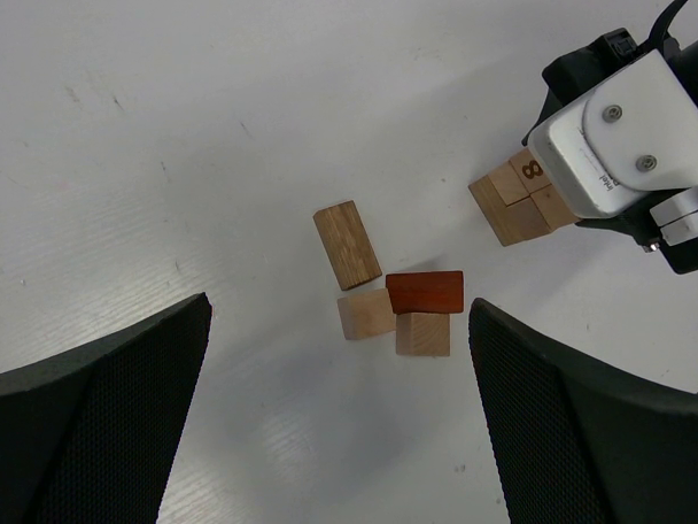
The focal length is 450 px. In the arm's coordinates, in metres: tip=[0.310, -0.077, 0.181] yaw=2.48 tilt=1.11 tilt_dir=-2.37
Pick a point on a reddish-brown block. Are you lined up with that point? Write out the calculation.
Reddish-brown block: at (436, 291)
Going straight down, the gripper lands at: (281, 327)
Offset right in the image ≈ 0.107 m
Offset up in the image ≈ 0.026 m
Image right, in the arm's axes = (cos(yaw), sin(yaw)) = (cos(2.48), sin(2.48)) = (-0.789, 0.614)
Image up, in the arm's axes = (-sin(yaw), cos(yaw)) = (-0.614, -0.789)
Move = offset right × image right + offset up × image up = 0.107 × (-0.789, 0.614) + 0.026 × (-0.614, -0.789) = (-0.100, 0.045) m
Target = tip + move = (0.310, -0.077) + (-0.100, 0.045) = (0.210, -0.032) m
Distance to move = √((-0.100)² + 0.045²) = 0.110 m
Lined up (within 0.02 m)? 0.110 ≥ 0.02, so no
